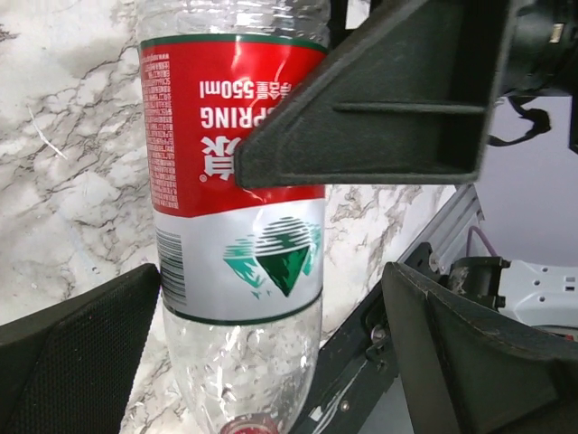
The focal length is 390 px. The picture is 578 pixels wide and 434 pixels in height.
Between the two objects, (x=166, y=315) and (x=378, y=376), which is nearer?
(x=166, y=315)

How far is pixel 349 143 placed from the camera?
123 millimetres

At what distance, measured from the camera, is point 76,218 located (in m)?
0.285

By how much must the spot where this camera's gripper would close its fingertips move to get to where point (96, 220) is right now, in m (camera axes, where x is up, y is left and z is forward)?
(0.018, 0.138, 0.145)

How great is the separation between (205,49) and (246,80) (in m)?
0.014

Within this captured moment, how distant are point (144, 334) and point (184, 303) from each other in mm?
19

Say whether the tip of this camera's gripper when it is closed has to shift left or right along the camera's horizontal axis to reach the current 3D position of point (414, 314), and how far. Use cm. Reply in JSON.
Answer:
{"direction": "right", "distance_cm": 4.5}

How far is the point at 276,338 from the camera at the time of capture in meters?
0.138

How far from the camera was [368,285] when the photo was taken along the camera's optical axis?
51.5 cm

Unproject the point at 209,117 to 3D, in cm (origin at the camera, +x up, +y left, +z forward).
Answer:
(2.9, 2.3, 11.5)

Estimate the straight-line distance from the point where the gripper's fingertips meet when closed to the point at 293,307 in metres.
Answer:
0.018

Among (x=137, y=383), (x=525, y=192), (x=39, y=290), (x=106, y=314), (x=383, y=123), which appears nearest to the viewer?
(x=106, y=314)

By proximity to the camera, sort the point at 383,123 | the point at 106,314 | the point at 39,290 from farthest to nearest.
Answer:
the point at 39,290 → the point at 383,123 → the point at 106,314

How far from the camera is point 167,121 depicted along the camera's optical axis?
0.119 m

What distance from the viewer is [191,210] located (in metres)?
0.123

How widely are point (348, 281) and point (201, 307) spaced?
14.71 inches

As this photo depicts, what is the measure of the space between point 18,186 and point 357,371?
403 mm

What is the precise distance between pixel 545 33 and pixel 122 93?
28.7cm

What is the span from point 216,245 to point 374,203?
1.435 feet

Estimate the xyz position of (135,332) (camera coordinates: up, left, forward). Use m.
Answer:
(-0.037, 0.050, 0.126)

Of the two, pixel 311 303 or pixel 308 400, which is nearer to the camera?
pixel 311 303

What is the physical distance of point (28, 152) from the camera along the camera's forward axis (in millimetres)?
268

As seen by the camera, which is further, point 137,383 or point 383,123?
point 137,383

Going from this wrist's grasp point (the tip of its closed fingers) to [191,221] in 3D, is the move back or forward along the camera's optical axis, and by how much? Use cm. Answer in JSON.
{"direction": "back", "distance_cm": 2.4}

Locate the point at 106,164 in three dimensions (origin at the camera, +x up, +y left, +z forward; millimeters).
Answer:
(41, 142, 303)

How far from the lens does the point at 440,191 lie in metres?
0.670

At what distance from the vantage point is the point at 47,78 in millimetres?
280
